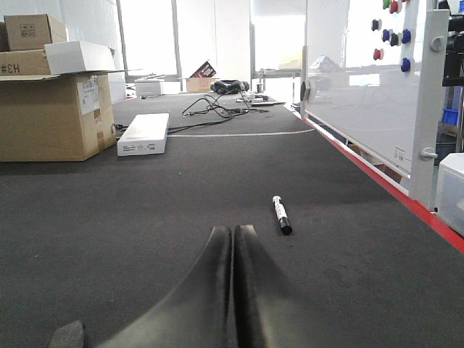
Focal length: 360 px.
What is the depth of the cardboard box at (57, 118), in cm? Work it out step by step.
Physical size ≈ 24.3 cm
Edges: (56, 76), (58, 160)
Size in the image = √((58 − 56)² + (160 − 76)²) = 84 px
Depth = focal length × physical size / size in the image = 360 × 24.3 / 84 = 104.1 cm
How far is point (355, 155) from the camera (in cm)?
102.4
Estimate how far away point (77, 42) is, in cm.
95.3
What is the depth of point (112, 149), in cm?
120.4
